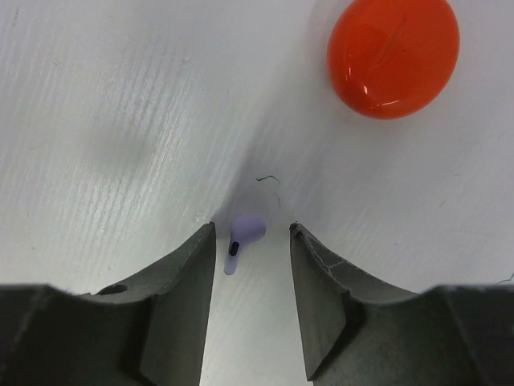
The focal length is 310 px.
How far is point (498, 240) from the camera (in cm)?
15.6
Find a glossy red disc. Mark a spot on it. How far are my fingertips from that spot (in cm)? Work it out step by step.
Where the fingertips would meet: at (253, 229), depth ≈ 14.9 cm
Glossy red disc: at (393, 52), depth ≈ 11.4 cm
Ahead = object depth - fingertip depth = 11.4 - 14.9 = -3.5 cm
Right of the fingertips ≈ 5.2 cm
Down from the fingertips ≈ -6.8 cm
Straight-line distance = √(ahead² + right² + down²) = √((-3.5)² + 5.2² + (-6.8)²) = 9.2 cm
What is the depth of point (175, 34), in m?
0.127
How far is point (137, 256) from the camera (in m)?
0.154
